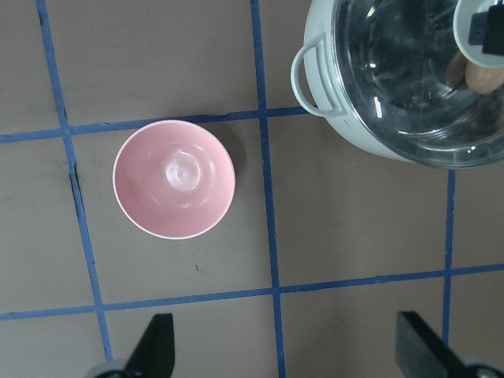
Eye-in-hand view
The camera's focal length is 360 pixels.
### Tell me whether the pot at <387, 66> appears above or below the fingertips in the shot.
above

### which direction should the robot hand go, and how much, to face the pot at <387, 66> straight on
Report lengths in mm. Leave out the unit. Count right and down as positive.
(135, -168)

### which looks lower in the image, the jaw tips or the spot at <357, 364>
the spot at <357, 364>

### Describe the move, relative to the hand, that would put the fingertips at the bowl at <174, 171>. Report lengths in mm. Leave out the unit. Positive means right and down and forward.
(-110, -50, 293)

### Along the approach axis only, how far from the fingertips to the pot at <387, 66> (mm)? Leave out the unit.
259

